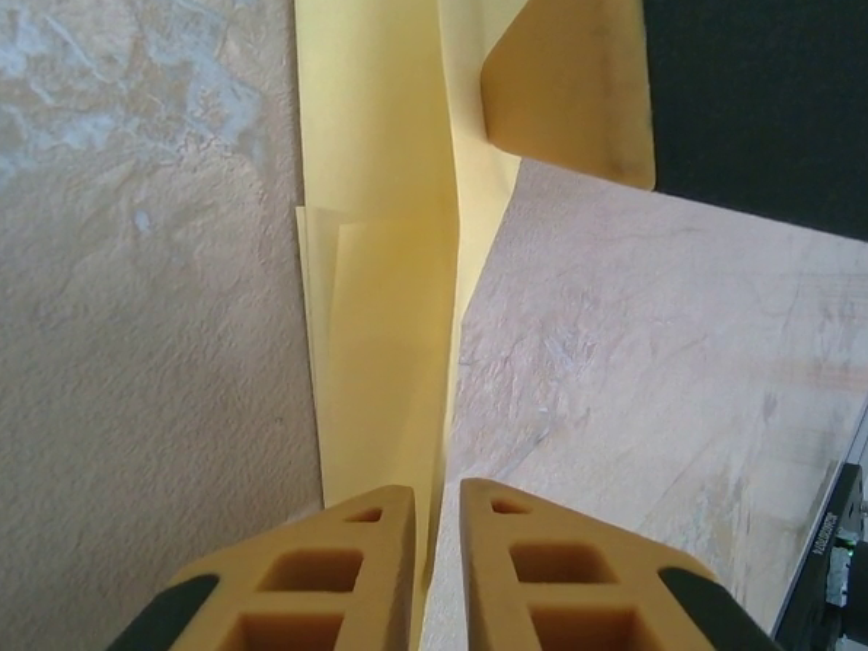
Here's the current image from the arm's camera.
Operator: How far away along the pointing direction is the folded paper at column 383, row 243 from the gripper fingertips?
Robot: 3.4 cm.
Operator: Exercise: find the lateral displacement from the fingertips to the folded paper at column 383, row 243.
Robot: Left 1.0 cm.
